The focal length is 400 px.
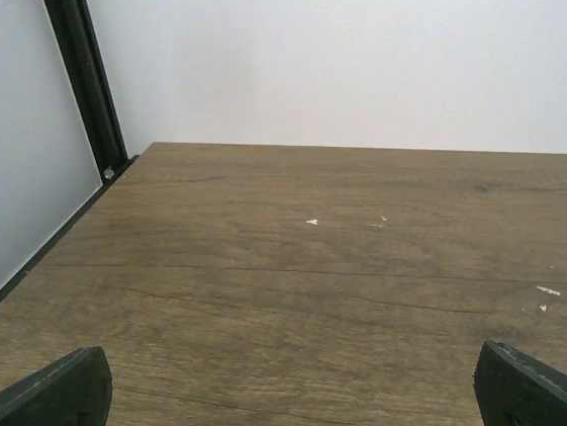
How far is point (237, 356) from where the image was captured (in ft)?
0.77

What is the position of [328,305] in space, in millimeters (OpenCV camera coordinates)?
(31, 63, 268)

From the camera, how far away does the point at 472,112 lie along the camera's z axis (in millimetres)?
446

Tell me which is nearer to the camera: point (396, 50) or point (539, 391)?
point (539, 391)

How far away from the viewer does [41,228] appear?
1.340 ft

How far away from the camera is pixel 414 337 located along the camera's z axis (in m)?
0.24

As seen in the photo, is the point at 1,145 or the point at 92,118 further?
the point at 92,118

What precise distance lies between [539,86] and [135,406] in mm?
479

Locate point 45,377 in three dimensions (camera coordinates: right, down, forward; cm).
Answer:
(-4.5, 3.1, 7.5)

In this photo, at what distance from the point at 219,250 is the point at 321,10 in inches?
10.55

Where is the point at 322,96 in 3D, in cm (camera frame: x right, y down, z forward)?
(4.5, -13.3, 45.7)

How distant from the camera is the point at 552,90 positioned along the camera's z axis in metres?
0.42

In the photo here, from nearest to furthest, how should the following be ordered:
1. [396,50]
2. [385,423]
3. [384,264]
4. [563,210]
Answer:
[385,423] → [384,264] → [563,210] → [396,50]

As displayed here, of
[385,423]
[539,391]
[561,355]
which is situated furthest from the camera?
[561,355]

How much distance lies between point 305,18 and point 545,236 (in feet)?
1.01

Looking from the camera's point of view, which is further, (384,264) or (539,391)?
(384,264)

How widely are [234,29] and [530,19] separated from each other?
29.9 cm

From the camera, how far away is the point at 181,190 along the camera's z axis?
408mm

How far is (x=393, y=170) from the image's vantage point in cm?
43.1

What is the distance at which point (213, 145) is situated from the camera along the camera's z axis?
19.87 inches

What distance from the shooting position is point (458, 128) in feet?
1.50

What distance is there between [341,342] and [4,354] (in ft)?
0.68

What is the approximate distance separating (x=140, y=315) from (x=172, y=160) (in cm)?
24.5
